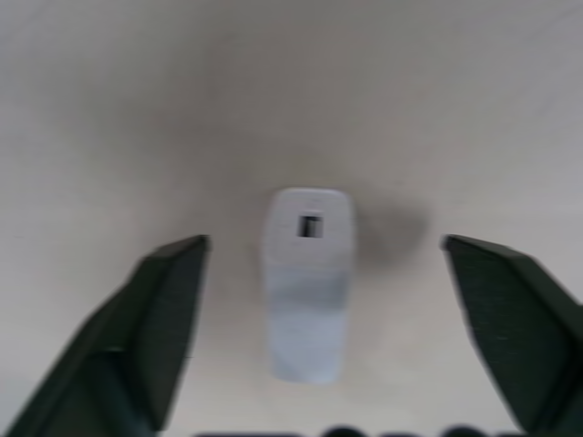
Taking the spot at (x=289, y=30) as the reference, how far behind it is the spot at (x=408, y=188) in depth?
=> by 1 in
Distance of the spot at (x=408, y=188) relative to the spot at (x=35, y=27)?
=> It's about 4 in.
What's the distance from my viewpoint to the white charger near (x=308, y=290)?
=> It's 4 in away.
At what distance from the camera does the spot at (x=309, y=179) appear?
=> Approximately 4 in.
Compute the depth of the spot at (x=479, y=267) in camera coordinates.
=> The spot at (x=479, y=267) sits about 3 in away.
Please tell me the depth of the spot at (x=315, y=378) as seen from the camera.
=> 4 in or so.
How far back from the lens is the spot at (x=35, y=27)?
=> Depth: 3 in.
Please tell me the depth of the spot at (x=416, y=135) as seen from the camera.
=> That's 4 in.
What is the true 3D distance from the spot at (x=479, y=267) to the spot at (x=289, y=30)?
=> Close to 3 in.
